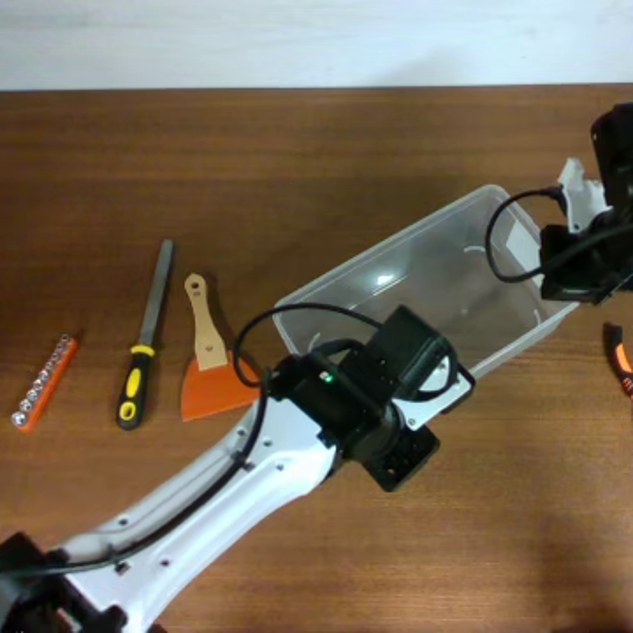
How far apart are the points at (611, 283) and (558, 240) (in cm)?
6.6
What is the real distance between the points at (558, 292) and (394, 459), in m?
0.22
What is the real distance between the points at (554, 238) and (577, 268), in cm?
3.6
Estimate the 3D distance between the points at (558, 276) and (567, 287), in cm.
1.3
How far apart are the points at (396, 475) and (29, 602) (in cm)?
33.0
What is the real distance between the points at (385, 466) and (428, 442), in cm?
4.4
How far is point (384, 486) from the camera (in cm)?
71.4
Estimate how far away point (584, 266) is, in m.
0.75
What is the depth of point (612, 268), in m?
0.73
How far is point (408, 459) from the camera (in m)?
0.71
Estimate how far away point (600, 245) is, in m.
0.73
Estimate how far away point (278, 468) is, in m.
0.50
